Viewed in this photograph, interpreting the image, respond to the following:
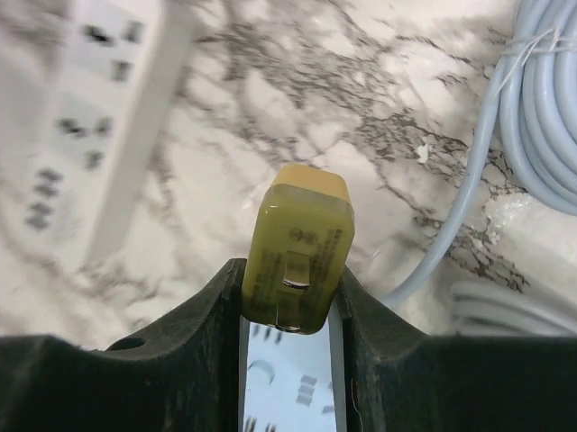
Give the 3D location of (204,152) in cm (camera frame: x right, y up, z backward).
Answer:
(-4.8, 3.6, -22.4)

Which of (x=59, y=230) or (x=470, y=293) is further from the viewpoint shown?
(x=59, y=230)

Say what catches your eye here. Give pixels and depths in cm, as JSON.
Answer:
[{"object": "plug", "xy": [297, 235], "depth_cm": 10.7}]

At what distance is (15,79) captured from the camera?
248 mm

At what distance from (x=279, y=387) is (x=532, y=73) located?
189 millimetres

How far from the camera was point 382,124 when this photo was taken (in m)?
0.20

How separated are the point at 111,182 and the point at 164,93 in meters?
0.06

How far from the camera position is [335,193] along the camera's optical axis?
0.12 metres

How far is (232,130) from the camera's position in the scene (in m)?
0.22

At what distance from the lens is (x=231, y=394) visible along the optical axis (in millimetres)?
111

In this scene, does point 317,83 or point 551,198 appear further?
point 317,83

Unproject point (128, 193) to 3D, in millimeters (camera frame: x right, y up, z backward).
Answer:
(-94, 14, -232)

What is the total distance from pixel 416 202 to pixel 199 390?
0.15m

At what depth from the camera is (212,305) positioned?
0.315ft

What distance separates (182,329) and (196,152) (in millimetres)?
159

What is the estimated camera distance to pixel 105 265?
261 millimetres

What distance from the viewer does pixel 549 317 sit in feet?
0.61

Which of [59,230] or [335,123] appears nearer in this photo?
[335,123]
